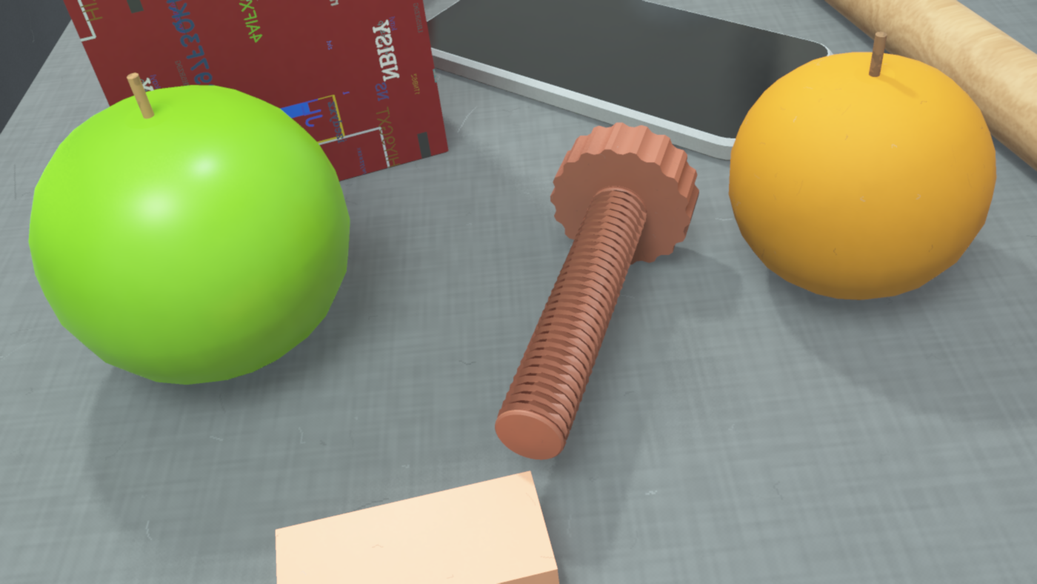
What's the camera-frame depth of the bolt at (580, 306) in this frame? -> 224 mm.
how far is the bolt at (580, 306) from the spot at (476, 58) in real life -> 155 mm.
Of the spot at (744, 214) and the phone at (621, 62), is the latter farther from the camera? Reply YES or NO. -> YES.
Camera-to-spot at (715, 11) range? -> 375 mm.
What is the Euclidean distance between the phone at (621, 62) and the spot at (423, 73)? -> 77 mm.
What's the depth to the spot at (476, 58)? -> 349 mm.
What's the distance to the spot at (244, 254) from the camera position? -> 212 mm.
